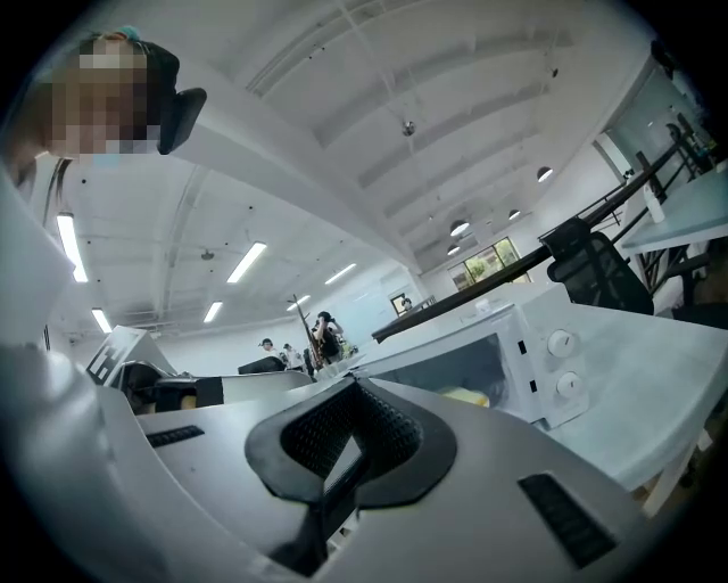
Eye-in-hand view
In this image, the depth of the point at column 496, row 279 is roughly 795 mm.
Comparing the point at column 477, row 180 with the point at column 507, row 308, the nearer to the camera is the point at column 507, row 308.
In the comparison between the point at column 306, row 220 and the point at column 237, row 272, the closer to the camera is the point at column 237, row 272.
